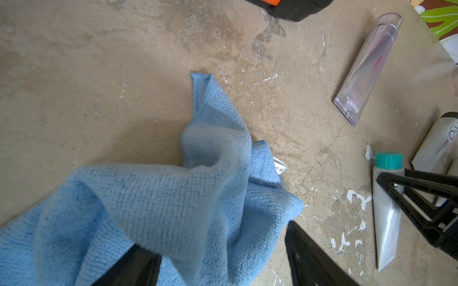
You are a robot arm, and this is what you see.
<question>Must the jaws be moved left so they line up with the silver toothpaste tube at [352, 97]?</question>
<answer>no</answer>
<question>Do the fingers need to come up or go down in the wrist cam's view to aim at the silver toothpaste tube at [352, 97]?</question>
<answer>up</answer>
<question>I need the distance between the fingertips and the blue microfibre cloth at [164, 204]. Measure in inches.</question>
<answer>1.8 in</answer>
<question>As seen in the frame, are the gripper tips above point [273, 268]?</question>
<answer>yes</answer>
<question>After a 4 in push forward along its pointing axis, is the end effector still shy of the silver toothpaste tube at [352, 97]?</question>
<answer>yes</answer>
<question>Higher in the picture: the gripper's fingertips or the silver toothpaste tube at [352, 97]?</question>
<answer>the silver toothpaste tube at [352, 97]</answer>
